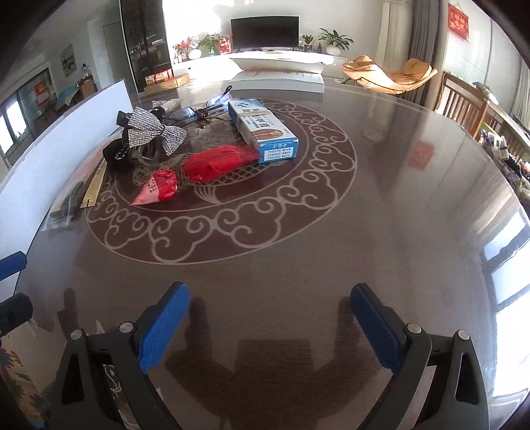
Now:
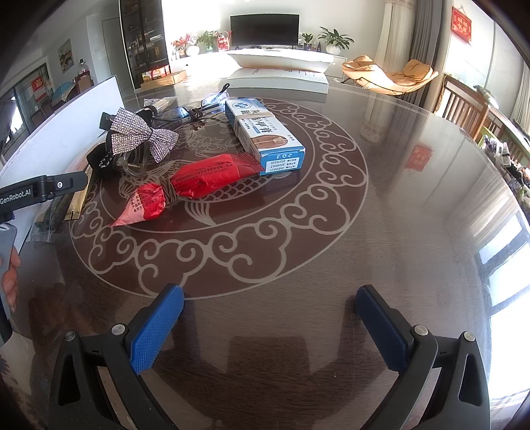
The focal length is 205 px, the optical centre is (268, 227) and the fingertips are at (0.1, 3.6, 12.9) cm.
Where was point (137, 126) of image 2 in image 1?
[151, 122]
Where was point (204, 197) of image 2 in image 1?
[211, 182]
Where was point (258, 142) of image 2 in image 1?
[257, 135]
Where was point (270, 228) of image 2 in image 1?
[267, 204]
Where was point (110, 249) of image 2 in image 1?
[125, 228]
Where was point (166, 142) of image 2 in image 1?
[176, 138]
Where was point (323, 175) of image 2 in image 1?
[315, 162]
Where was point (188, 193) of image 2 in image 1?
[197, 178]
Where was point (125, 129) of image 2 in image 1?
[140, 125]
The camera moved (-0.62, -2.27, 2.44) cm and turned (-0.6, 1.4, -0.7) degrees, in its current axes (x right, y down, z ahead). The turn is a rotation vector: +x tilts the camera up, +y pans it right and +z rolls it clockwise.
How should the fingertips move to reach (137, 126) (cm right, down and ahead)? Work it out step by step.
Match in image 1: (151, 122)
Lens distortion: too large to triangulate
Depth ≈ 15.7 cm
Right of the camera ≈ -13.2 cm
Down from the camera ≈ -10.2 cm
From the fingertips = (right, down, depth) − fingertips = (-13.2, -10.2, 15.7) − (0.1, 3.6, 12.9) = (-13.3, -13.8, 2.8) cm
Between the fingers? no
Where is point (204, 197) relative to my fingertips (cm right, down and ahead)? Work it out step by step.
Match in image 1: (211, 182)
Lens distortion: too large to triangulate
Depth ≈ 17.6 cm
Right of the camera ≈ -5.7 cm
Down from the camera ≈ -2.6 cm
From the fingertips = (right, down, depth) − fingertips = (-5.7, -2.6, 17.6) − (0.1, 3.6, 12.9) = (-5.8, -6.2, 4.7) cm
Between the fingers? no
